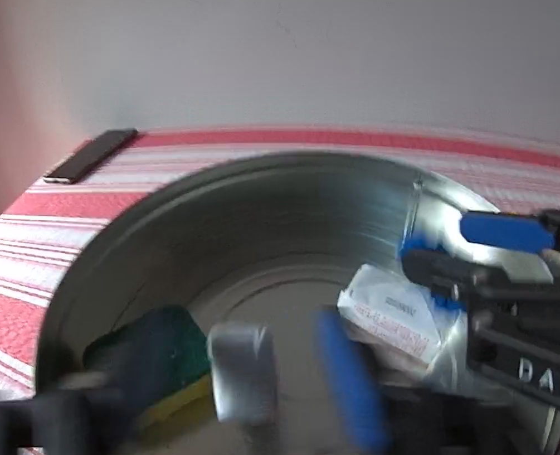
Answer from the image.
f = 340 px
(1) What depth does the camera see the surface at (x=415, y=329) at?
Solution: Around 16.6 centimetres
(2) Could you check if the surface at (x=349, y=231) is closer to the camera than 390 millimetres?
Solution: Yes
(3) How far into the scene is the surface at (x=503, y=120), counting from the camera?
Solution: Around 42.5 centimetres
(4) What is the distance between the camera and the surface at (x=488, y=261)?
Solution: Around 18.1 centimetres
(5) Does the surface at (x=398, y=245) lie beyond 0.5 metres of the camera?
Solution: No
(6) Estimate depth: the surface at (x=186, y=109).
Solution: Around 47.9 centimetres
